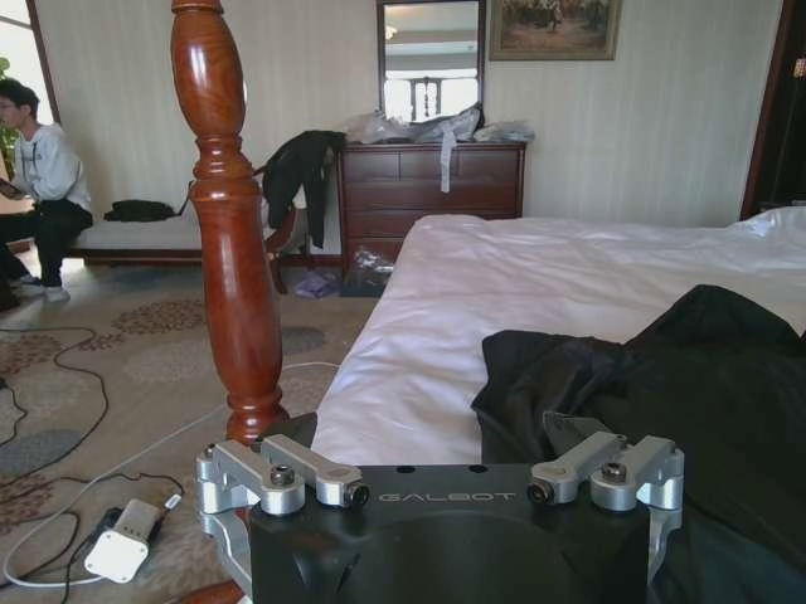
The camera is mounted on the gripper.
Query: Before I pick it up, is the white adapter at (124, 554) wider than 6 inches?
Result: nope
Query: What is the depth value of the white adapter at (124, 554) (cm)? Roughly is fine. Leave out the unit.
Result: 103
